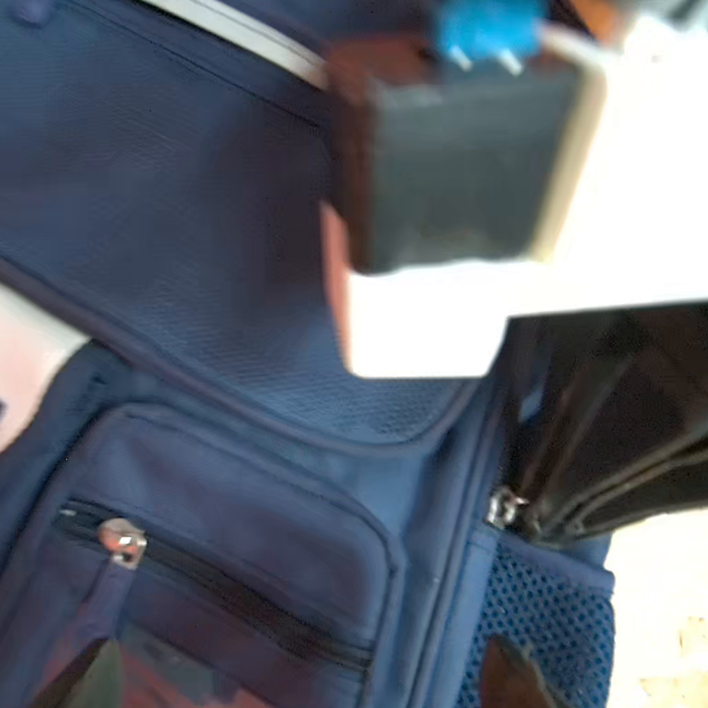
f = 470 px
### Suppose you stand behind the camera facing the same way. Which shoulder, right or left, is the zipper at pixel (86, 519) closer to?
left

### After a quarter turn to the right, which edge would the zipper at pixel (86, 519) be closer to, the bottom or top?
top

